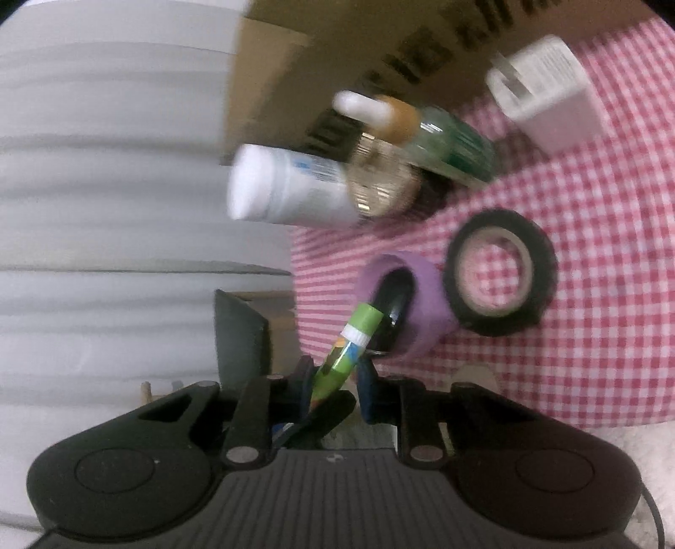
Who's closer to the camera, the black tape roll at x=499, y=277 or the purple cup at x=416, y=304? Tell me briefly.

The black tape roll is closer.

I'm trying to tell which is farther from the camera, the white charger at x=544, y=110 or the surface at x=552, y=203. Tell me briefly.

Farther: the surface at x=552, y=203

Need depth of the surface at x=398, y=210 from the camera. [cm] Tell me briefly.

Approximately 17.3 cm.

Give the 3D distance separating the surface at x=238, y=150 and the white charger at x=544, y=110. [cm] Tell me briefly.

Estimated: 18.4 cm.

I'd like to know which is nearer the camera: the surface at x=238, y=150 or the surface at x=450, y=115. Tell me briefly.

That's the surface at x=450, y=115.

